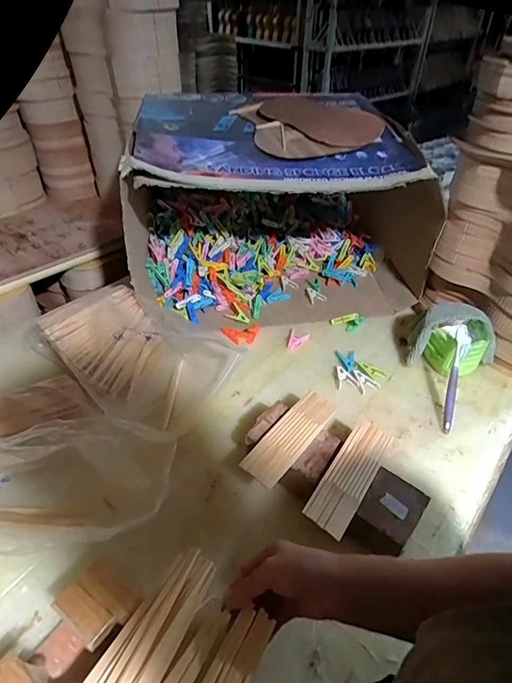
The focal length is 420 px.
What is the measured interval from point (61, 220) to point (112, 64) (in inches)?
16.99

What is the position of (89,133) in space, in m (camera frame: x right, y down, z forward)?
(-0.475, -0.594, 1.192)

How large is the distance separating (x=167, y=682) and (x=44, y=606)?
191 mm

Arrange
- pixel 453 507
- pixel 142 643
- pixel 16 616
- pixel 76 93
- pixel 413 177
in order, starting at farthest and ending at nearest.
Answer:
pixel 76 93 > pixel 413 177 > pixel 453 507 > pixel 16 616 > pixel 142 643

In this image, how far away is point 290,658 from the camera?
1.473ft

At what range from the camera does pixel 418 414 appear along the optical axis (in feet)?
2.330

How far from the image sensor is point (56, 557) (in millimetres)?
510

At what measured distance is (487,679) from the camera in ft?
0.631

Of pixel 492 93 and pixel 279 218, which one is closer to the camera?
pixel 492 93

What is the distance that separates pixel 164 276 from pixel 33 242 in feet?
1.404

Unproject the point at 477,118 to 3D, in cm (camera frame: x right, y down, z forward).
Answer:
(36.8, -37.1, 69.5)

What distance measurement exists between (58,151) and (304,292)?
2.880ft

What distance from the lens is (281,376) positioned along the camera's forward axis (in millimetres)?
785

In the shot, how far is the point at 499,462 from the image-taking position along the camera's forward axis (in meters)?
0.650

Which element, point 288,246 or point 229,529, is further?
point 288,246

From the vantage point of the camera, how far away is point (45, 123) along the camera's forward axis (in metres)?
1.194

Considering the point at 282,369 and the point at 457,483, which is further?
the point at 282,369

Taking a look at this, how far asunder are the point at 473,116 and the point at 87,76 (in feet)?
3.060

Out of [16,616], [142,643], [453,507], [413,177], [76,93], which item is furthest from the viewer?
[76,93]

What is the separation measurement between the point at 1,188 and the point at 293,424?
112.1 centimetres

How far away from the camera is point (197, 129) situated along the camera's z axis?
0.846 m

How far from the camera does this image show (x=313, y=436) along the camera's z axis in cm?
59.1

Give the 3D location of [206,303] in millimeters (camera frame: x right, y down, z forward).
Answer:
(-110, -84, 919)
